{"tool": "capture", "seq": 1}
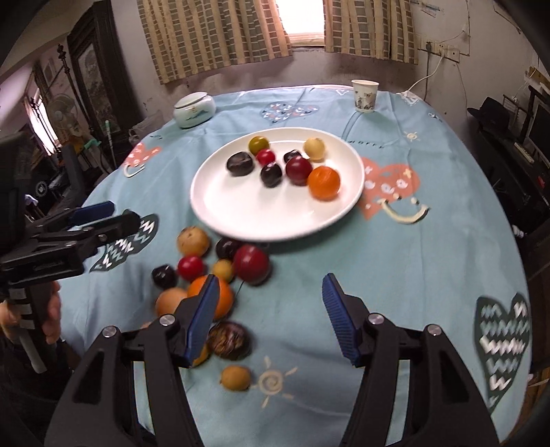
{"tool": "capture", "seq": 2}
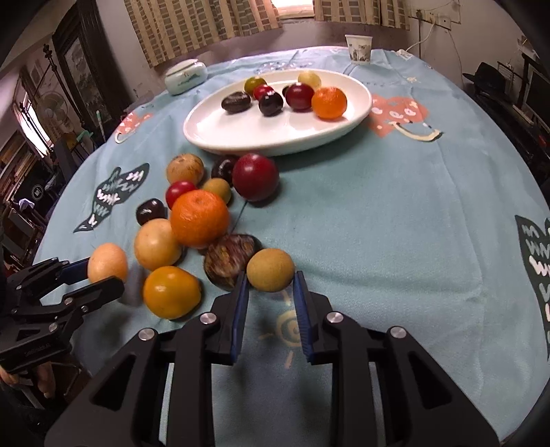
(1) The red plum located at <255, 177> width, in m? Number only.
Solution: 0.039
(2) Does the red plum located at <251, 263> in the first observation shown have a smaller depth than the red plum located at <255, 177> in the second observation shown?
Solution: no
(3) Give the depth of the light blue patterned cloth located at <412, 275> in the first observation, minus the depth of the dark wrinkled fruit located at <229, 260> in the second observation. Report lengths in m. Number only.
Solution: 0.060
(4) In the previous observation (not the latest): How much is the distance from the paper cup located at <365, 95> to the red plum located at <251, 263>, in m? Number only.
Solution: 0.494
